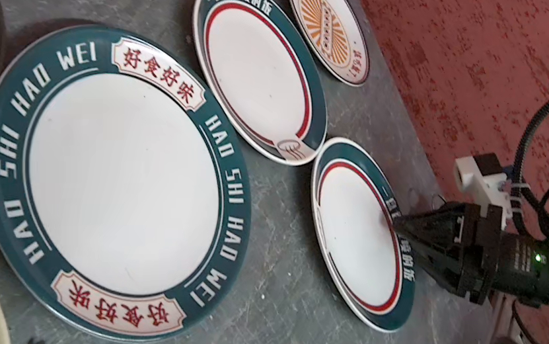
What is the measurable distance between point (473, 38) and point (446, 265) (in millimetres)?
410

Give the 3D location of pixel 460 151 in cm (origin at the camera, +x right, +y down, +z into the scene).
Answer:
(31.9, -3.7, 77.4)

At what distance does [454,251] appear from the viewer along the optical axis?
467mm

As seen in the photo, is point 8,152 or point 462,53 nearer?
point 8,152

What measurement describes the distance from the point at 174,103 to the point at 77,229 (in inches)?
4.49

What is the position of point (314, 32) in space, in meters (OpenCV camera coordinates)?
(0.050, -0.166, 0.546)

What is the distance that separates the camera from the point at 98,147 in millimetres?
268

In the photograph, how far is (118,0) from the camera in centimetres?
32.0

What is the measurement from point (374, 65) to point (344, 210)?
30.2 cm

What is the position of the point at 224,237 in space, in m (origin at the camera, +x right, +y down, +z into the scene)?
(-0.035, 0.040, 0.317)

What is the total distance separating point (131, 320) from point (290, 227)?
17.9 cm

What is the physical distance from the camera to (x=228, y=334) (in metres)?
0.311

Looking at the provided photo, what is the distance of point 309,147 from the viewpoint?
443mm

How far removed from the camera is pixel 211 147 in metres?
0.335

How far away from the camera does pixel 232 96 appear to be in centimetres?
38.2

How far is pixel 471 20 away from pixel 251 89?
0.492 meters

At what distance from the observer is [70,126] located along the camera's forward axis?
256 mm

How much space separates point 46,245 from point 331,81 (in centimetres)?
39.9

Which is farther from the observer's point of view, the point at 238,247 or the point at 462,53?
the point at 462,53

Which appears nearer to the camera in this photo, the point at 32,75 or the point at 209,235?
the point at 32,75

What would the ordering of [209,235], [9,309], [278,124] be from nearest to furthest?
[9,309] < [209,235] < [278,124]

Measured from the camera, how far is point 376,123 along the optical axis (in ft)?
2.020

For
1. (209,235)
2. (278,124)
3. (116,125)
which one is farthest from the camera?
(278,124)
